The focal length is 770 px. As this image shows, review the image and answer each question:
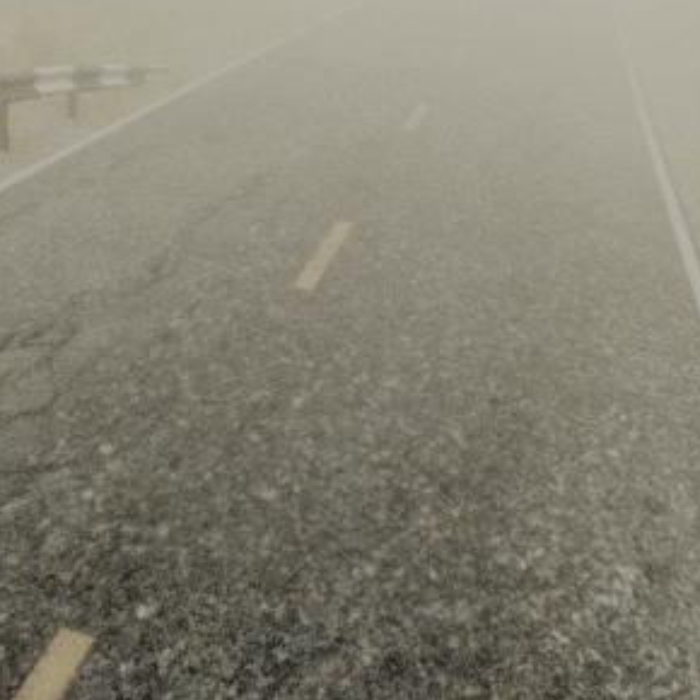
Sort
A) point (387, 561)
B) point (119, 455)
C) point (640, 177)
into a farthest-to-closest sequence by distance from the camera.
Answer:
1. point (640, 177)
2. point (119, 455)
3. point (387, 561)

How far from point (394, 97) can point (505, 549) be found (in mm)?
10686

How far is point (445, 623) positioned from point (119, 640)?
5.23 ft

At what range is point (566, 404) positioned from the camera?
5.87 meters

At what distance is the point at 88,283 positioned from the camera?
21.2ft

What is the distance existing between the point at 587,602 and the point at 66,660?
2681mm

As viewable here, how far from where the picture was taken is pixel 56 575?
11.7 ft

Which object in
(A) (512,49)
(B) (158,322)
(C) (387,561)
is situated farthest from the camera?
(A) (512,49)

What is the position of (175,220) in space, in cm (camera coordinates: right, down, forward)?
(-175, -120, 791)

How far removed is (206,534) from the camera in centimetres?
398

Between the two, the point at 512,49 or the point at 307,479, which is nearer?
the point at 307,479

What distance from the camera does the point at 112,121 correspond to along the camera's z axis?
11286 millimetres

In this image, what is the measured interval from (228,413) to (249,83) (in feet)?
32.5

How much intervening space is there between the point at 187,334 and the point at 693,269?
5.78 metres

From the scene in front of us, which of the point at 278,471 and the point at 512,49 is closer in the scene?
the point at 278,471

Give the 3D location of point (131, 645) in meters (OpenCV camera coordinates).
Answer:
(-1.00, 1.34, 3.26)

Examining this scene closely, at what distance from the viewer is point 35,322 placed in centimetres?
579

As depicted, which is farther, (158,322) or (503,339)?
(503,339)

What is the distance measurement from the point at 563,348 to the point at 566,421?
1.14m

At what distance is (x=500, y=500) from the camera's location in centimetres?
469

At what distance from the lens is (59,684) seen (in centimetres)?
301

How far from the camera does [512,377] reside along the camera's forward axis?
19.9 ft

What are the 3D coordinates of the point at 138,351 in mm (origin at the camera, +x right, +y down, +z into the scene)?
(-1540, 40, 5590)
